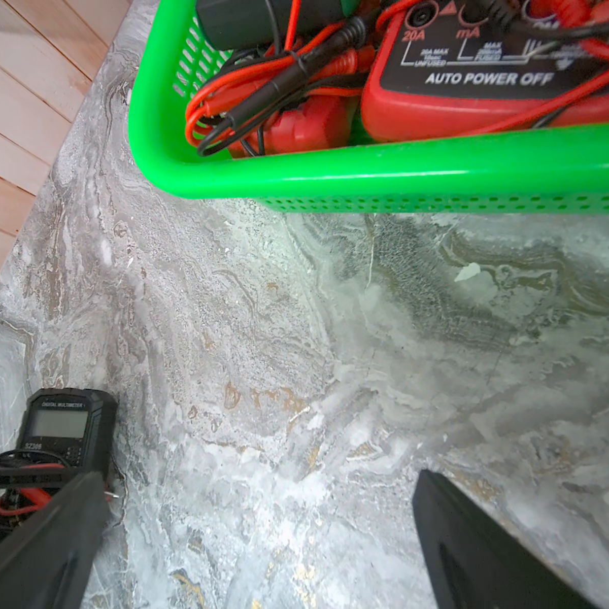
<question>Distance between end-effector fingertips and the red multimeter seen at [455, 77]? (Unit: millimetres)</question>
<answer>141 millimetres</answer>
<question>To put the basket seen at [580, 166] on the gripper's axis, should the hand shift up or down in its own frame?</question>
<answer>up</answer>
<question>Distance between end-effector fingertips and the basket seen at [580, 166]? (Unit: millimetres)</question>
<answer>118 millimetres</answer>
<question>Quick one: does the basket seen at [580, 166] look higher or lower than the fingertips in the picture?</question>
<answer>higher</answer>
